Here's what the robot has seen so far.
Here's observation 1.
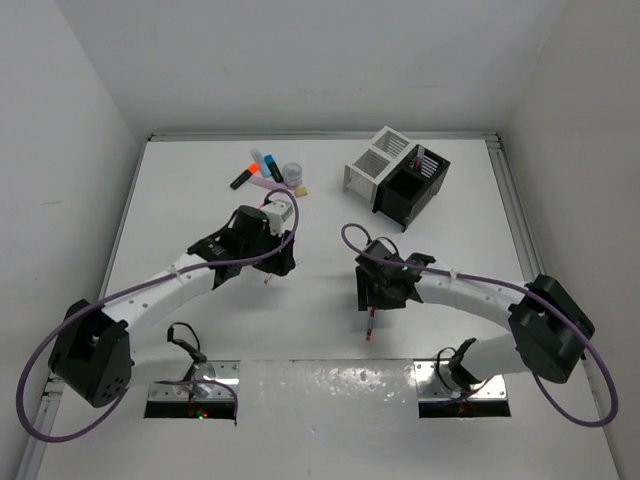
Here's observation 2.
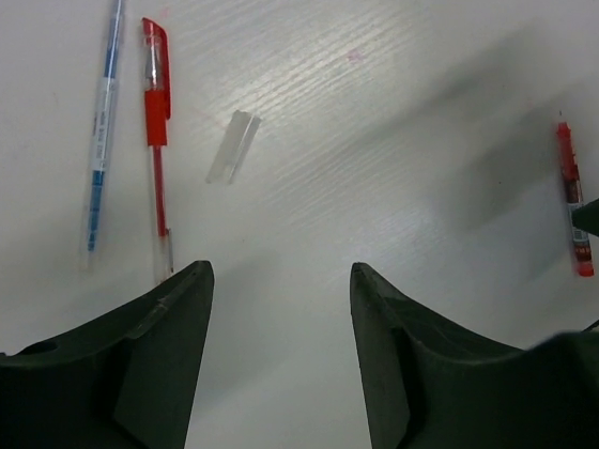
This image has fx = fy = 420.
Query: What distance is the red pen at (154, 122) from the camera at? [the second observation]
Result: I'd say 8.7 inches.
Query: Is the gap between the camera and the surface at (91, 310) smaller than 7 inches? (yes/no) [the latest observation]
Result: No.
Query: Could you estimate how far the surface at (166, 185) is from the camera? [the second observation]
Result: Around 9.1 inches.
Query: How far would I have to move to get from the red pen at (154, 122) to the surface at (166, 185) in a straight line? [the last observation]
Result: Approximately 1.4 inches.
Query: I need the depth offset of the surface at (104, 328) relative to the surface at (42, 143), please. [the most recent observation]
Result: Estimated -5.1 inches.
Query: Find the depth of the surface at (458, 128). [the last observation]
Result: About 10.7 inches.
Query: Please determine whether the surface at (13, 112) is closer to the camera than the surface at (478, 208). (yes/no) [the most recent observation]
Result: Yes.
